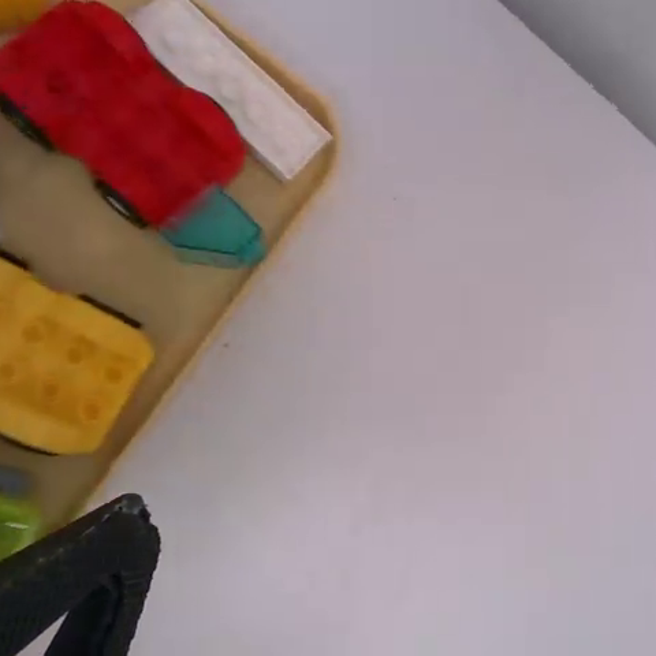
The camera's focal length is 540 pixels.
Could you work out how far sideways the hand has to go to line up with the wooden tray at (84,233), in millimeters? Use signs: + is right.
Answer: -144
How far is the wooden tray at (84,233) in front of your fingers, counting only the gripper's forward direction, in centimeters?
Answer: 16.2
